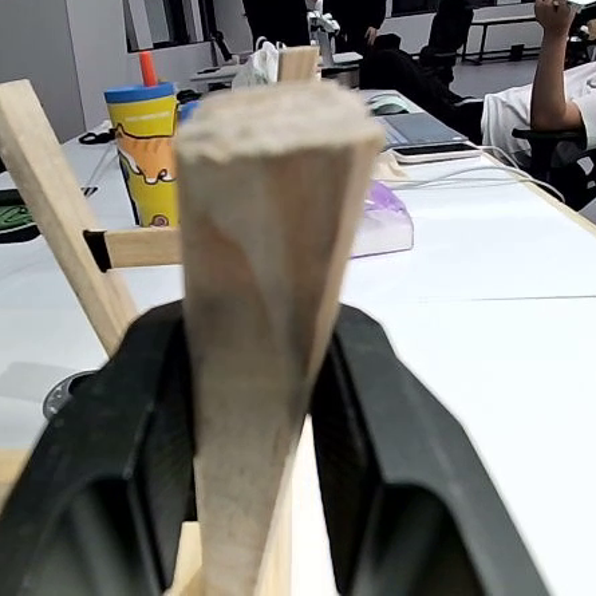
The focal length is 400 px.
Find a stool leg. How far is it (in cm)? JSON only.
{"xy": [255, 221], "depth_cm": 5.8}
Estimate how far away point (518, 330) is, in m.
0.347
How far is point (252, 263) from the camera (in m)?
0.060
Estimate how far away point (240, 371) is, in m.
0.070
